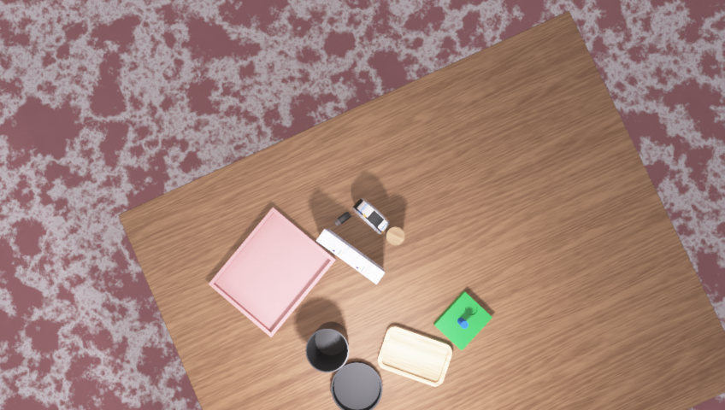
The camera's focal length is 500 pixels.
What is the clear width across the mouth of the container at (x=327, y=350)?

roughly 0.084 m

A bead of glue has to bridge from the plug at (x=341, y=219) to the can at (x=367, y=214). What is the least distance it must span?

roughly 0.015 m

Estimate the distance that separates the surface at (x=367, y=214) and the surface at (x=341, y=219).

roughly 0.095 m

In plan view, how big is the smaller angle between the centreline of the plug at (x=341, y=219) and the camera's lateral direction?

roughly 37°

